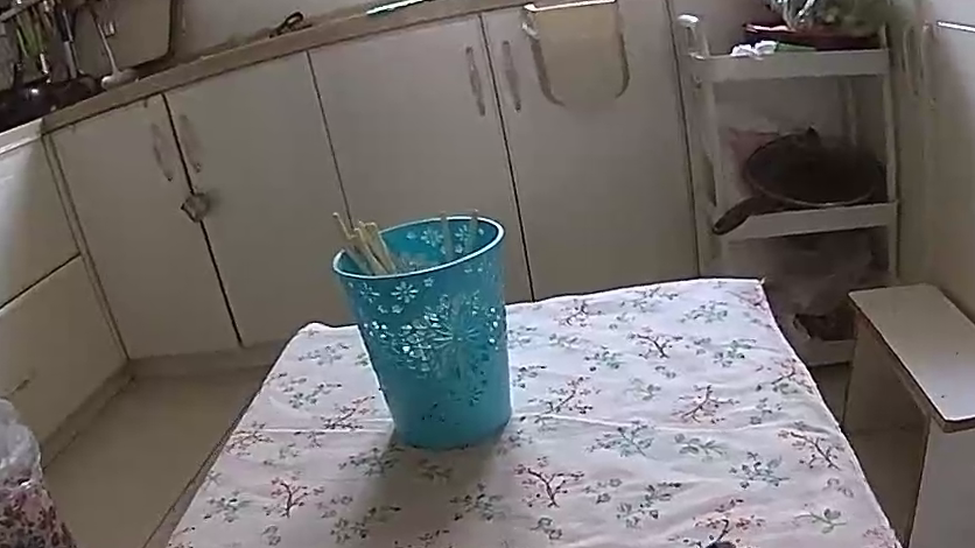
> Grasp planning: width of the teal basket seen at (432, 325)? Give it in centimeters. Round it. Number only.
11
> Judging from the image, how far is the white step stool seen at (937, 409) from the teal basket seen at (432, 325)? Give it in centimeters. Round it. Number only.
66
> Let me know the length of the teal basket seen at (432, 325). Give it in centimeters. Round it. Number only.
20
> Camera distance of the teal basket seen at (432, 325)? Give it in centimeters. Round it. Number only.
53
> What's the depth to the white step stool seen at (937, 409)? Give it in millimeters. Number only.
691
